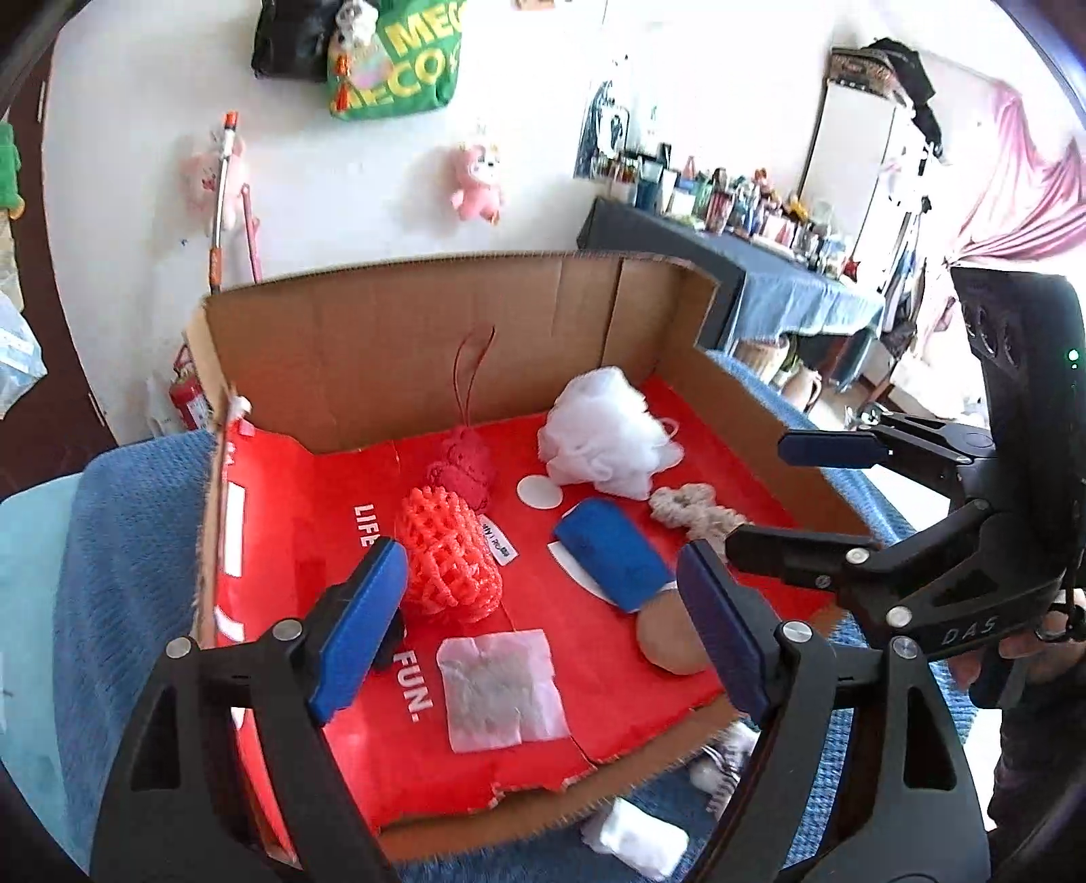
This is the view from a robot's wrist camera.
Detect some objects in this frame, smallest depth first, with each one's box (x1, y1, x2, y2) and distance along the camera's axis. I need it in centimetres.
1. red foam net ball: [396, 487, 502, 624], 17.6 cm
2. round beige disc: [637, 589, 711, 675], 20.7 cm
3. blue sponge: [554, 498, 675, 613], 24.5 cm
4. cardboard box: [187, 253, 868, 861], 24.6 cm
5. round beige disc: [517, 475, 563, 510], 28.7 cm
6. red fire extinguisher: [169, 345, 210, 430], 96.2 cm
7. pink plush toy: [451, 145, 504, 225], 103.4 cm

